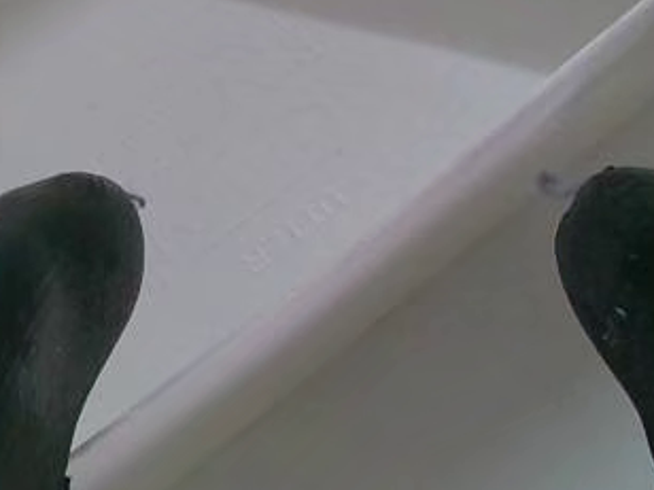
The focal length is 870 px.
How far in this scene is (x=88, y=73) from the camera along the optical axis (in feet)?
0.625

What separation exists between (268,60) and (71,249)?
0.108 metres

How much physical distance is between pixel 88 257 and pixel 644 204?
5.6 cm

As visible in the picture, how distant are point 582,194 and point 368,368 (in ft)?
0.184

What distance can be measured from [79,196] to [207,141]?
90 mm

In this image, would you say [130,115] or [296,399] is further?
[130,115]

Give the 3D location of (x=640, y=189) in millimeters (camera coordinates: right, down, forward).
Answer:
(32, -6, 89)

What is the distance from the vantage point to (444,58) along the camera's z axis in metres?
0.170

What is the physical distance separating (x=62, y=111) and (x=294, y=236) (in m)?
0.066

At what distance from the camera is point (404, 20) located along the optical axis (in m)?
0.176

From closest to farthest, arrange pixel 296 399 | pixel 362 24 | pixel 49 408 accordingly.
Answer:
pixel 49 408 → pixel 296 399 → pixel 362 24

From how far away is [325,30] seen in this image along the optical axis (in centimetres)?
18.0

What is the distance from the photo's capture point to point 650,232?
3.30 inches

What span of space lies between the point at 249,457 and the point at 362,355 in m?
0.024

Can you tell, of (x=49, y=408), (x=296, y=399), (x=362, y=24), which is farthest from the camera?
(x=362, y=24)

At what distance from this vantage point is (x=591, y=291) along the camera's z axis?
97mm

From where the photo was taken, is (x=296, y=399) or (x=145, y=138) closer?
(x=296, y=399)

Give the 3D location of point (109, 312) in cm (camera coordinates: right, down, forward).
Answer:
(-2.4, 0.7, 9.3)

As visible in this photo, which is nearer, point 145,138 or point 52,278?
point 52,278

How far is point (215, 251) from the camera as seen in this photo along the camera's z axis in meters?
0.165

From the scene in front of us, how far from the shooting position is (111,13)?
0.196m

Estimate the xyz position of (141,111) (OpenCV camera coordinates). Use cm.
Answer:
(-4.1, -2.9, 18.3)

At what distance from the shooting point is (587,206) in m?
0.096
